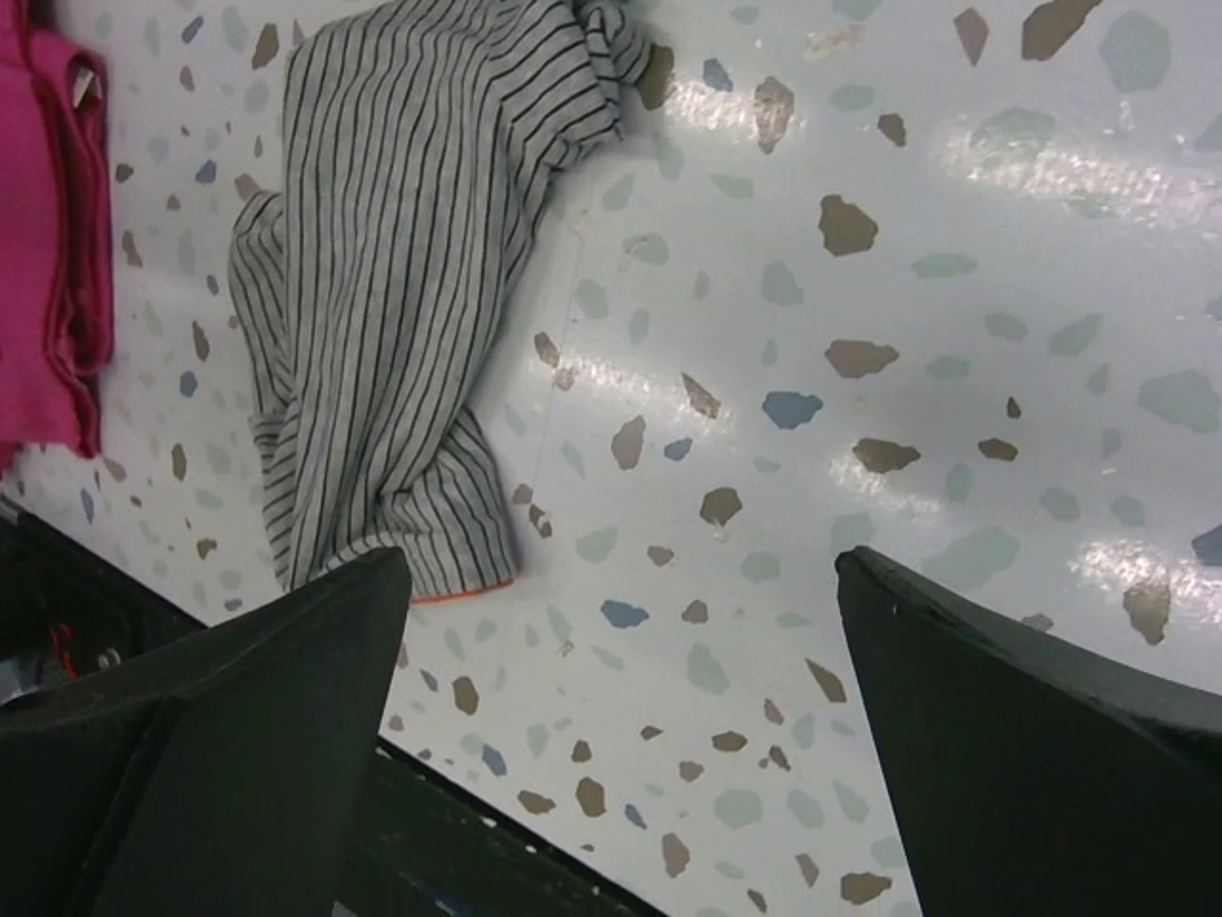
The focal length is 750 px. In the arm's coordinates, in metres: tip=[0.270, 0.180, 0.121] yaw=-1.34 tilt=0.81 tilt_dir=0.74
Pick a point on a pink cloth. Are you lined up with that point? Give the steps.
Pink cloth: at (58, 306)
Where the gripper would land if lowered vertically: (777, 466)
Offset right in the image: about -0.363 m
Offset up in the image: about 0.056 m
Image right, in the arm's axes = (cos(yaw), sin(yaw)) = (cos(-1.34), sin(-1.34)) = (0.229, -0.973)
Image up, in the arm's axes = (-sin(yaw), cos(yaw)) = (0.973, 0.229)
Move = offset right * image right + offset up * image up = -0.363 * (0.229, -0.973) + 0.056 * (0.973, 0.229) = (-0.029, 0.366) m
New position = tip + move = (0.270, 0.180) + (-0.029, 0.366) = (0.241, 0.546) m
Length of the move = sqrt((-0.029)^2 + 0.366^2) = 0.367 m
Lined up (within 0.02 m)? 0.367 >= 0.02, so no
